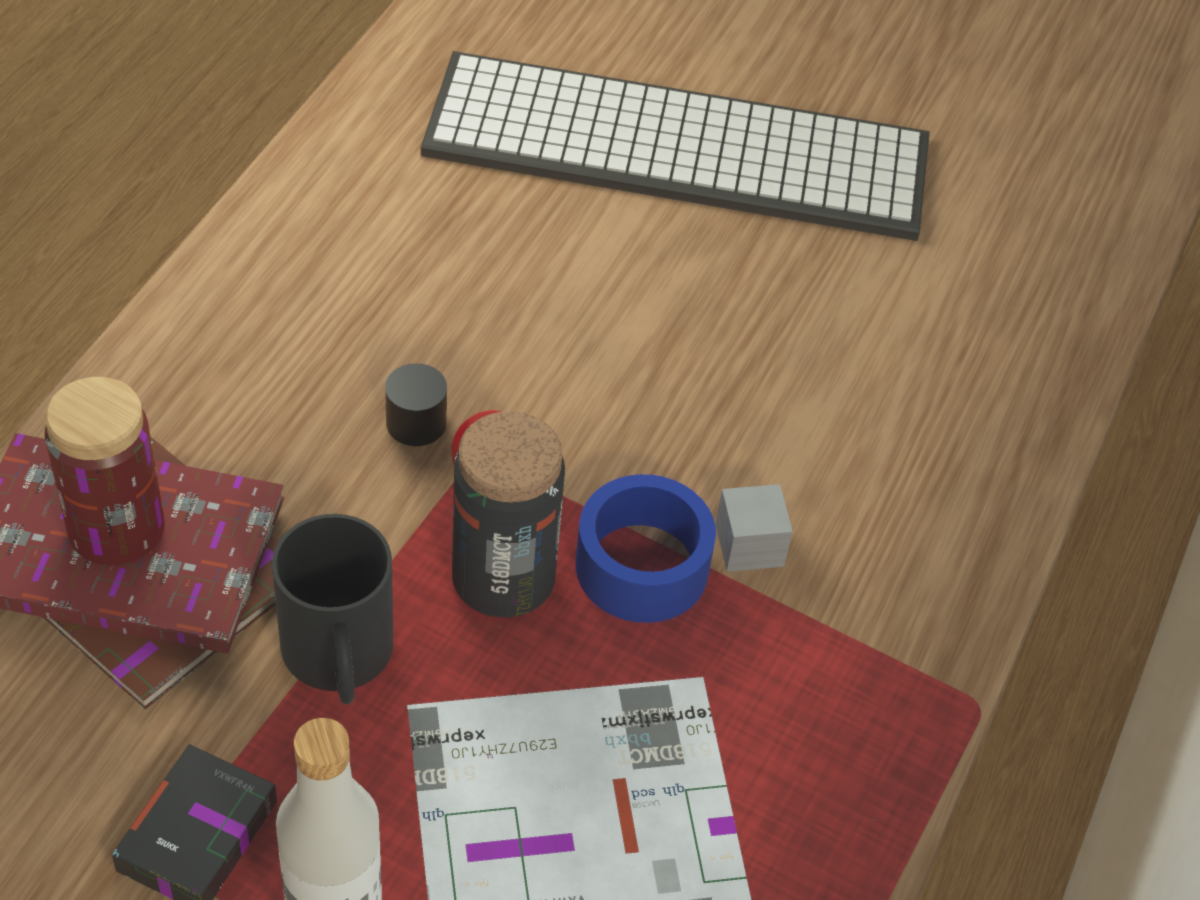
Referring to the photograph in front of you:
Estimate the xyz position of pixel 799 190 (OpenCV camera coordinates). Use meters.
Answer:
(0.171, -0.223, 1.706)

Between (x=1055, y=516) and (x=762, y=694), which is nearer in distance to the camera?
(x=762, y=694)

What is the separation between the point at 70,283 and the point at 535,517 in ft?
4.28

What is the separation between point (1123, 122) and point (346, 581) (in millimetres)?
866

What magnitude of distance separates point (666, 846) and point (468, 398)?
410mm

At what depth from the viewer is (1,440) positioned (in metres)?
2.31

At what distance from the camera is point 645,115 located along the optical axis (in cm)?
175.5

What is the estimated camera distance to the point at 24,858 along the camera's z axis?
1.29 meters

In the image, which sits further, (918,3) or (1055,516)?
(918,3)

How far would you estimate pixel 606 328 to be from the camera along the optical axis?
161.4cm

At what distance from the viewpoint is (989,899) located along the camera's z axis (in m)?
2.03

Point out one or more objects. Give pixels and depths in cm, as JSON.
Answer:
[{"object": "cylinder", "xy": [416, 404], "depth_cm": 149.4}, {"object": "keyboard", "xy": [680, 145], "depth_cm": 173.1}]

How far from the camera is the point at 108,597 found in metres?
1.39

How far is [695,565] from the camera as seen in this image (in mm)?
1414

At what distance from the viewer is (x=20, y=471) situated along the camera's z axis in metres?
1.45

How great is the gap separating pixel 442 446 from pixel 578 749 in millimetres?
282

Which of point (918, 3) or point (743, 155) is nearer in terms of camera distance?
point (743, 155)

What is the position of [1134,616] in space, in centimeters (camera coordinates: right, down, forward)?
(60.8, 18.9, 226.2)
